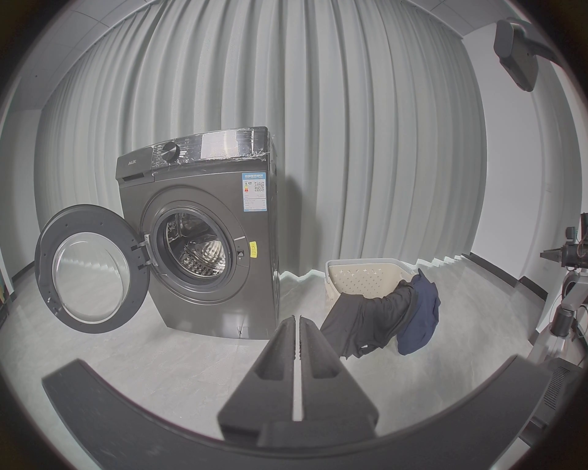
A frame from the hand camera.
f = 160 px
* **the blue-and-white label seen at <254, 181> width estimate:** 6.8cm
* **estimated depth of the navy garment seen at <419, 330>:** 45.2cm
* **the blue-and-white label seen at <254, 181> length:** 11.1cm
